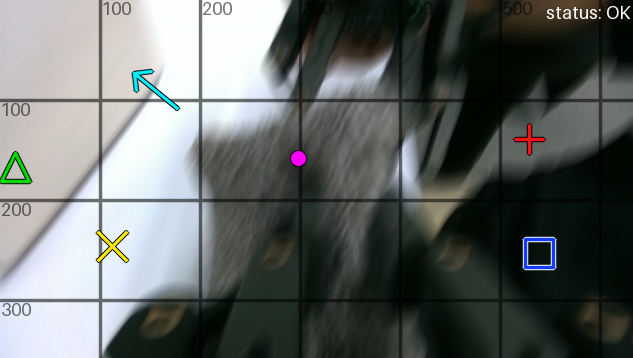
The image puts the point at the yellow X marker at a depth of 24.2 centimetres.
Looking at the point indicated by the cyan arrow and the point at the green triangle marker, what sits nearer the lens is the point at the green triangle marker.
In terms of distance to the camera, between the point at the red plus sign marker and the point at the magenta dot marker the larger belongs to the point at the red plus sign marker.
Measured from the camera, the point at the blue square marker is 31.2 centimetres away.
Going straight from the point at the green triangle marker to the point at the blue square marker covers 42.6 centimetres.
